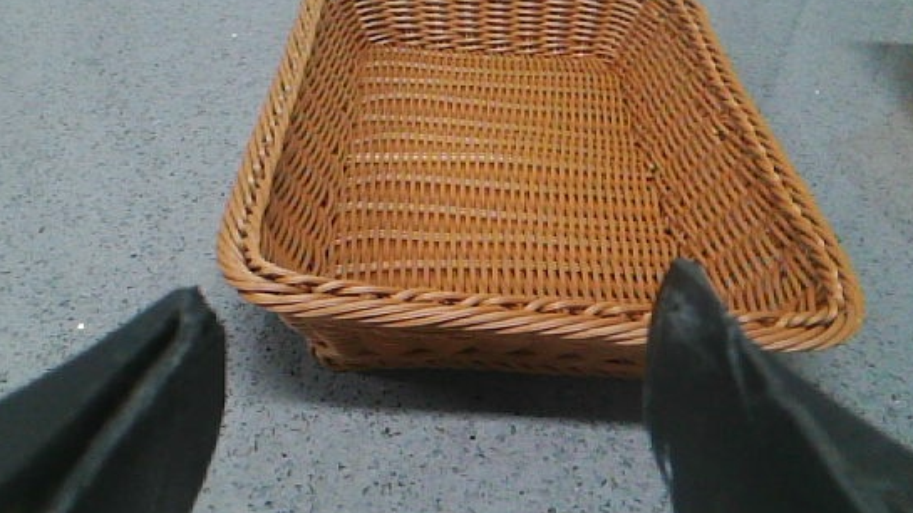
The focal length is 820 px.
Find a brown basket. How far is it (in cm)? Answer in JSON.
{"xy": [495, 139], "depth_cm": 48.3}
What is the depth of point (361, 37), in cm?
55.3
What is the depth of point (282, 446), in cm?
31.1
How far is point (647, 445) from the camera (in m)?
0.328
